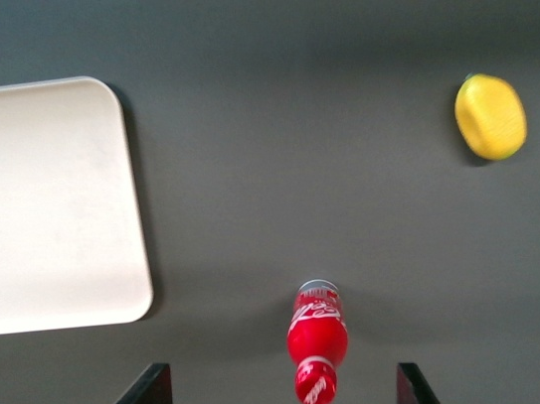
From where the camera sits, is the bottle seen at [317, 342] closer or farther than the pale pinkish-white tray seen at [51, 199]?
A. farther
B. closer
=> B.
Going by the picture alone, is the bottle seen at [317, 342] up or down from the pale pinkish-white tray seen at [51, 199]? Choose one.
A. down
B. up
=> A.
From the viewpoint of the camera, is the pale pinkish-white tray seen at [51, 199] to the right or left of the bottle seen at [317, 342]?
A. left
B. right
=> A.
